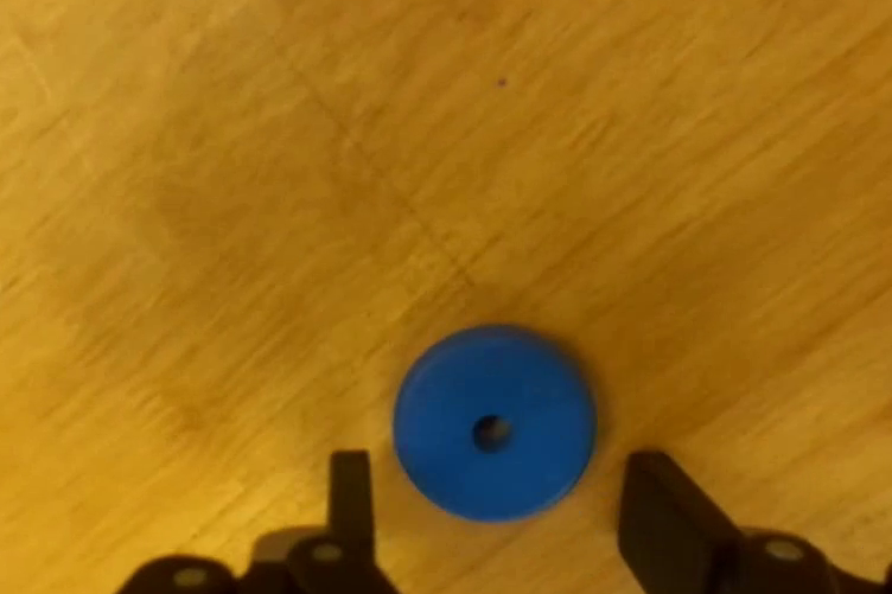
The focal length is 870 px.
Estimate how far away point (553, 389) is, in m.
0.163
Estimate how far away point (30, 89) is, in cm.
17.1
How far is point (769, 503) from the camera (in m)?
0.170
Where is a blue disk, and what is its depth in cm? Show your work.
Position in the image: (496, 402)
Opposite edges: (394, 423), (594, 423)
Size in the image = 594 - 394 = 200 px
Actual size: about 3.8 cm
Depth = focal length * actual size / size in the image = 870 * 3.8 / 200 = 16.5 cm
